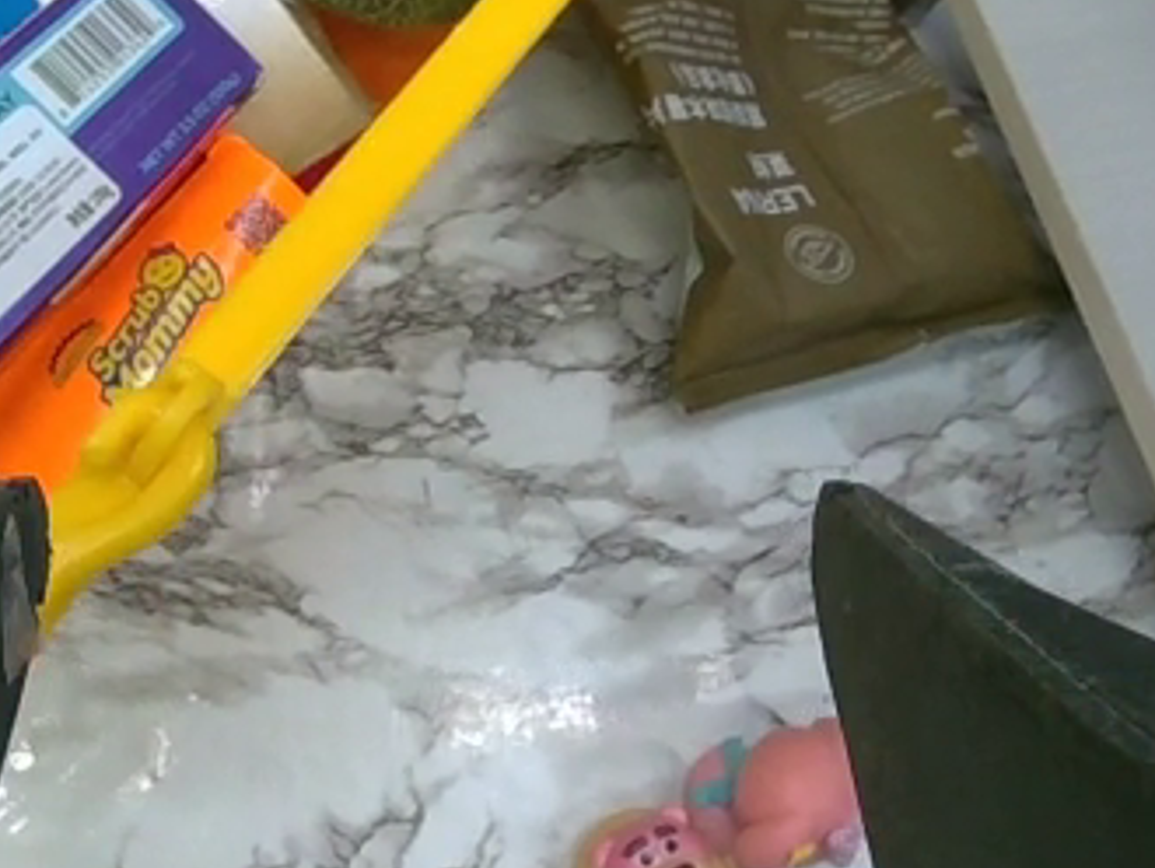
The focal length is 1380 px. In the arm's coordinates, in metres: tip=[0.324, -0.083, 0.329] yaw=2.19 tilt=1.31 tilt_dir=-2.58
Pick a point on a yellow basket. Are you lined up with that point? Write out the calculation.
Yellow basket: pixel (446, 82)
Going straight down, the gripper lands at: (219, 810)
Offset right in the image ≈ 0.018 m
Offset up in the image ≈ 0.113 m
Image right, in the arm's axes = (cos(yaw), sin(yaw)) = (cos(2.19), sin(2.19)) = (-0.580, 0.814)
Image up, in the arm's axes = (-sin(yaw), cos(yaw)) = (-0.814, -0.580)
Move = offset right * image right + offset up * image up = 0.018 * (-0.580, 0.814) + 0.113 * (-0.814, -0.580) = (-0.102, -0.051) m
New position = tip + move = (0.324, -0.083) + (-0.102, -0.051) = (0.222, -0.134) m
Distance to move = sqrt((-0.102)^2 + (-0.051)^2) = 0.114 m
Lined up (within 0.02 m)? 0.114 >= 0.02, so no
